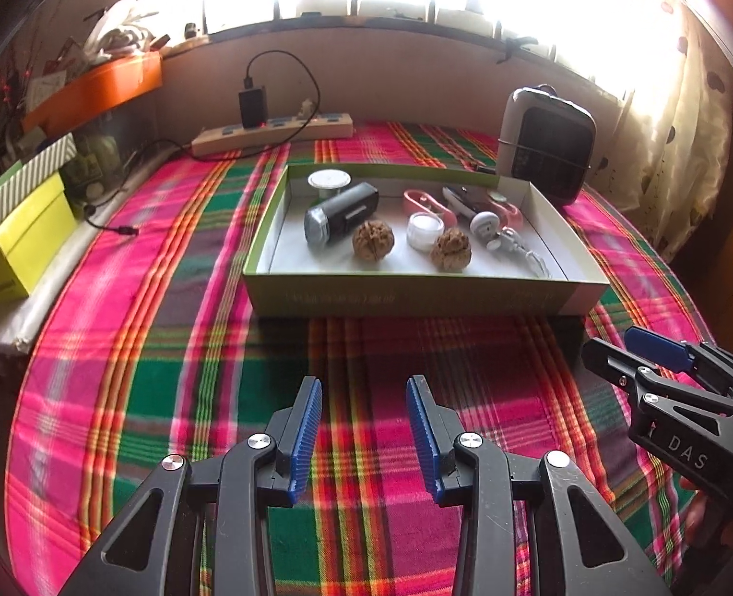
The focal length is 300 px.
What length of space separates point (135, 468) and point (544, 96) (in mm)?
452

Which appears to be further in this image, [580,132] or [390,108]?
[390,108]

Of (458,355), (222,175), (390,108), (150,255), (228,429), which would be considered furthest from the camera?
(390,108)

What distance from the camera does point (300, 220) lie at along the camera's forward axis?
9.26 inches

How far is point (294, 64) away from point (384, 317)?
498 millimetres

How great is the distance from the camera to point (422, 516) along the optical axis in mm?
101

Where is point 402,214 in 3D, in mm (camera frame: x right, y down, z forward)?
(31, -72, 248)

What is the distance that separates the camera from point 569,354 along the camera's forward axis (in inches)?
6.31

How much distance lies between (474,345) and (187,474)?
0.154 m

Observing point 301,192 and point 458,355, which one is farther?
point 301,192

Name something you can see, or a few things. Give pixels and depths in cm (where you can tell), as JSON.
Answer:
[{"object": "yellow box", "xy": [26, 241]}, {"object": "small heater", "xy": [548, 145], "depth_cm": 24.9}, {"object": "white cable", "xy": [527, 255]}, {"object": "orange tray", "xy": [95, 90]}, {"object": "black shaver", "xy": [342, 215], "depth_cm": 20.5}, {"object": "power strip", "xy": [273, 133], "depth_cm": 37.4}]

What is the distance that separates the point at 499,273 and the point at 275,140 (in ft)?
1.194

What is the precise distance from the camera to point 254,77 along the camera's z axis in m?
0.393

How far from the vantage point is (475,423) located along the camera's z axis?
0.431 ft

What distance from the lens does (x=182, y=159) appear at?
0.377 m

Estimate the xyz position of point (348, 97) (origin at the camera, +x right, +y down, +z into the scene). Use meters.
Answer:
(-0.033, -0.368, 0.453)

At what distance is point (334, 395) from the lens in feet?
0.459

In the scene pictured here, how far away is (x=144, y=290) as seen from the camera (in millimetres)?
180
